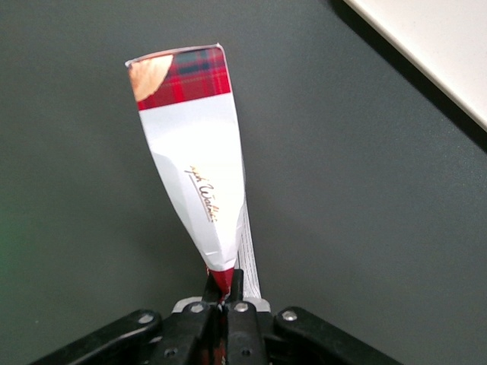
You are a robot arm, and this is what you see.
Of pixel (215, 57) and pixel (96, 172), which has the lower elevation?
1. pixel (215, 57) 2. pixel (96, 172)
2. pixel (96, 172)

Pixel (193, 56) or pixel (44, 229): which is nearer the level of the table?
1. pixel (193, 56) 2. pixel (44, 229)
2. pixel (44, 229)

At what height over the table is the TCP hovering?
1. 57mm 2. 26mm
1. 57mm

